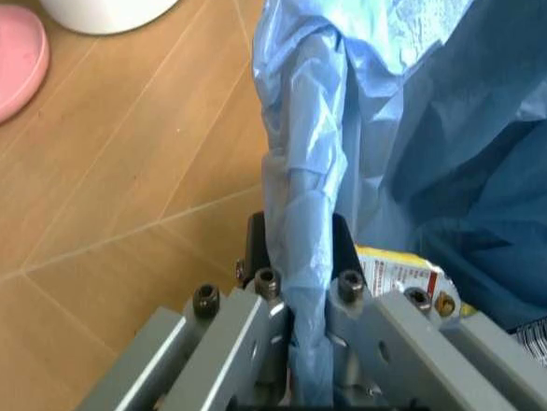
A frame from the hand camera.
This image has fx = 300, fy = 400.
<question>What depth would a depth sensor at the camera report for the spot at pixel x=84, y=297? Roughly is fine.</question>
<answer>about 0.41 metres</answer>
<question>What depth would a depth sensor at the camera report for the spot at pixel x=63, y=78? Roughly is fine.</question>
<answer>about 0.53 metres</answer>
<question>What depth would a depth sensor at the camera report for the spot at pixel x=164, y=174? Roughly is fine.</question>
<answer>about 0.48 metres</answer>
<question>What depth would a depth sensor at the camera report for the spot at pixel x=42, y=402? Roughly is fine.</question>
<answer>about 0.37 metres</answer>
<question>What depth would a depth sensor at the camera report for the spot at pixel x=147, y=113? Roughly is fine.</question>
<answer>about 0.51 metres</answer>
